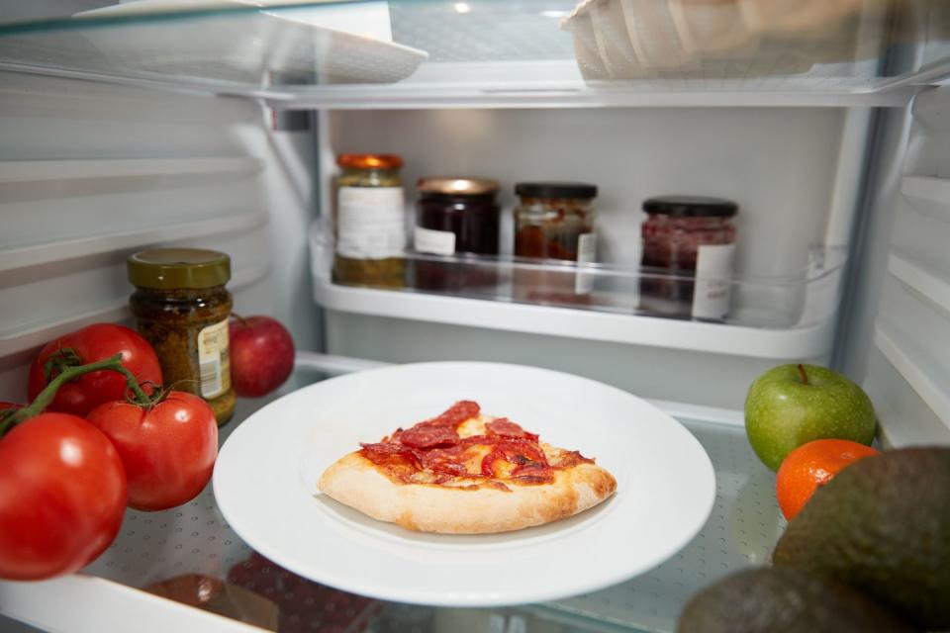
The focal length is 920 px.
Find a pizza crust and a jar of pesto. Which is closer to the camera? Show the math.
Pizza crust: at (460, 501), depth ≈ 45.8 cm
Jar of pesto: at (186, 319), depth ≈ 57.0 cm
Depths: 45.8 < 57.0
Closer: pizza crust
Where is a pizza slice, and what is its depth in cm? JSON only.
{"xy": [466, 478], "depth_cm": 49.7}
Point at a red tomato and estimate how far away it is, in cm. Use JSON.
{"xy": [97, 381], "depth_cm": 52.2}
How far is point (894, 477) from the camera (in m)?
0.364
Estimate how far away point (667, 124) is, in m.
0.692
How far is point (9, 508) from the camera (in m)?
0.398
